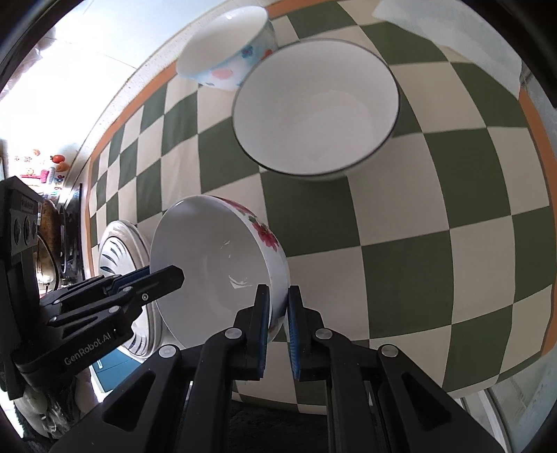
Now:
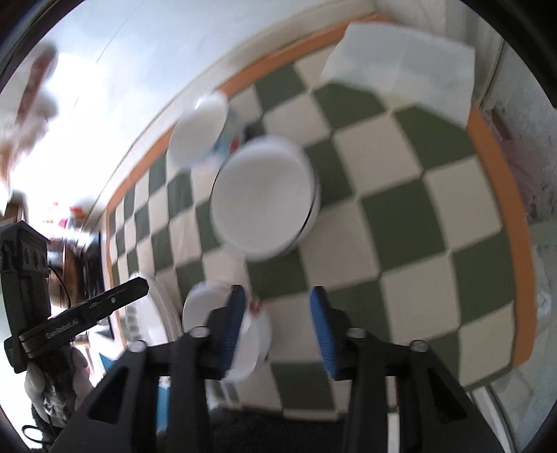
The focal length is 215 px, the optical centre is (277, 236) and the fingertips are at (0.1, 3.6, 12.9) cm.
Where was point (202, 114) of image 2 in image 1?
[233, 21]
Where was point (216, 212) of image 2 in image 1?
[239, 122]
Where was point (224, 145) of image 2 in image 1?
[256, 53]
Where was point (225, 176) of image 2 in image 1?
[260, 73]
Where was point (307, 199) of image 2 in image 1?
[385, 115]
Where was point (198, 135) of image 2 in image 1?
[224, 43]
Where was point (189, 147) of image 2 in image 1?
[208, 57]
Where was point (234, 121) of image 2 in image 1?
[272, 32]
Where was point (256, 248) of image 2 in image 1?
[290, 168]
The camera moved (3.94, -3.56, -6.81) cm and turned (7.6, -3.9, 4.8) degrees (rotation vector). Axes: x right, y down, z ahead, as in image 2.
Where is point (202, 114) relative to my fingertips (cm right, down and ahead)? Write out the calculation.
Same point in image 1: (233, 21)
Lens distortion: too large to triangulate
Depth ≈ 24.6 cm
Right of the camera ≈ -10.2 cm
Down from the camera ≈ -16.7 cm
Offset = (right, down, depth) - fingertips = (-10.2, -16.7, 24.6) - (0.1, 3.6, 12.9) = (-10.3, -20.3, 11.7) cm
Would the fingertips close on that exact spot? no
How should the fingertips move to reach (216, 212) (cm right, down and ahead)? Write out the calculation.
Same point in image 1: (239, 122)
Lens distortion: too large to triangulate
Depth ≈ 21.1 cm
Right of the camera ≈ -6.2 cm
Down from the camera ≈ -2.5 cm
Offset = (right, down, depth) - fingertips = (-6.2, -2.5, 21.1) - (0.1, 3.6, 12.9) = (-6.3, -6.1, 8.2) cm
Would the fingertips close on that exact spot? no
